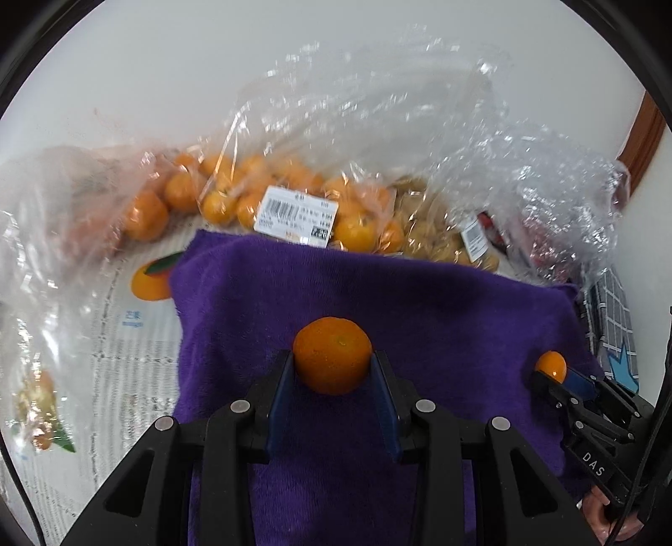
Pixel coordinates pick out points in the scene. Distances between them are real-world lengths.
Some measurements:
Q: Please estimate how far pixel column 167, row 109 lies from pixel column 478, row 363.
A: Close to 36.0 centimetres.
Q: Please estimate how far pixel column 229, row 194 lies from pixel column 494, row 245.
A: Close to 24.5 centimetres.
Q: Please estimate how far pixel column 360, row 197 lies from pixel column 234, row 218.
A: Close to 10.0 centimetres.
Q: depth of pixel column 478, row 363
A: Its depth is about 16.7 centimetres.
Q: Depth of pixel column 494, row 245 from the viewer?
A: It's about 21.7 centimetres away.
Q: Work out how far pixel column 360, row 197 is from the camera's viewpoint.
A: Approximately 19.1 centimetres.
